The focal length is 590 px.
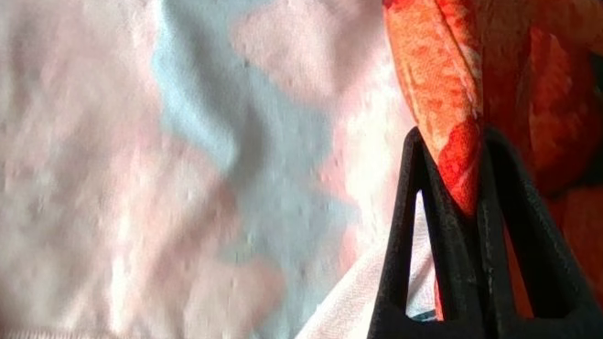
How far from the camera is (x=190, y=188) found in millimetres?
187

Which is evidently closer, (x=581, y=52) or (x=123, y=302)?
(x=581, y=52)

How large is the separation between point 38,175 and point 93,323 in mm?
48

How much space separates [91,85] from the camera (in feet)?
0.62

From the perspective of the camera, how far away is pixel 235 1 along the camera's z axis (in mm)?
180

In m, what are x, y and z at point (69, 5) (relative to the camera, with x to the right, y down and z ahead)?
(-0.067, -0.049, 0.189)

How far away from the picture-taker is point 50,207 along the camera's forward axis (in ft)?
0.64

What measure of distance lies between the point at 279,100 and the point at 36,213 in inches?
3.20

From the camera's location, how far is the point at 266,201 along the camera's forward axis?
0.599ft

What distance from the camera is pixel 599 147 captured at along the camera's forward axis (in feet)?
0.51

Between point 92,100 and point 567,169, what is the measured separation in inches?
5.54

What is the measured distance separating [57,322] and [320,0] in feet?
0.41

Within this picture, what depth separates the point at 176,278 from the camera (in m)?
0.19

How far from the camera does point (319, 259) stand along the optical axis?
0.596ft

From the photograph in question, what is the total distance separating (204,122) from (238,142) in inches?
0.46

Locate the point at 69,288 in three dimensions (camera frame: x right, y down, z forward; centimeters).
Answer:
(-6.8, 3.6, 19.5)

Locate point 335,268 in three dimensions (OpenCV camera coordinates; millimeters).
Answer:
(11, 30, 181)

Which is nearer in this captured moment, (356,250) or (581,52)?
(581,52)

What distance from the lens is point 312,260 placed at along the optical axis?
0.18 metres
